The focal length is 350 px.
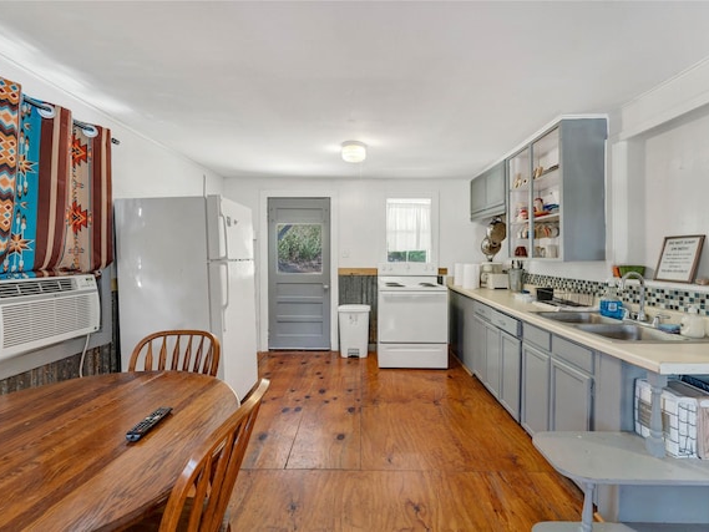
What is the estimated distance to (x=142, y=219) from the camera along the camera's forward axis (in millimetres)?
2565

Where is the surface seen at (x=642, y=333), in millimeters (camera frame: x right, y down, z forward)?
(1662, 388, 1991)

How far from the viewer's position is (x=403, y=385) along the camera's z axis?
3415 millimetres

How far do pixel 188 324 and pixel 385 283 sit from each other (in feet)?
7.69

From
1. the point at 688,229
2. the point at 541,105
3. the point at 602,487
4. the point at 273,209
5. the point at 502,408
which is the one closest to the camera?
the point at 602,487

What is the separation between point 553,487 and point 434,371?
1.92m

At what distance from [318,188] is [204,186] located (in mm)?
1385

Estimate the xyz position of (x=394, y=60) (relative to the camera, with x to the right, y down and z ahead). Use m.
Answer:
(0.21, -1.06, 1.81)

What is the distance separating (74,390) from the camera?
4.84 ft

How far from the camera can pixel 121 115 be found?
2.57 metres

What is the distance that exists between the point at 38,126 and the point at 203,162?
2.03m

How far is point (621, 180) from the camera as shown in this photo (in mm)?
2363

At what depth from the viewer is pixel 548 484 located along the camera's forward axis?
1937mm

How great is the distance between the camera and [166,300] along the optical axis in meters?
2.61

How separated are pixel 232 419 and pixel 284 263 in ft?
12.6

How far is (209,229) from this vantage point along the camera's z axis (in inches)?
101

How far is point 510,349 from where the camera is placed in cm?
265

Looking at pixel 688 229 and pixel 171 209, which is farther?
pixel 171 209

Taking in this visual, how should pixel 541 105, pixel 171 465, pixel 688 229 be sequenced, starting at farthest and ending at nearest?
pixel 541 105 > pixel 688 229 > pixel 171 465

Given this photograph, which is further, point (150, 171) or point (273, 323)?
point (273, 323)

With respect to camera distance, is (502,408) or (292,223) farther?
(292,223)

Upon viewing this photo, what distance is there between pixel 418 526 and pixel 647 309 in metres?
1.86

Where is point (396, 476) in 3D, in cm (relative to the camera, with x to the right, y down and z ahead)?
(25, 121, 202)
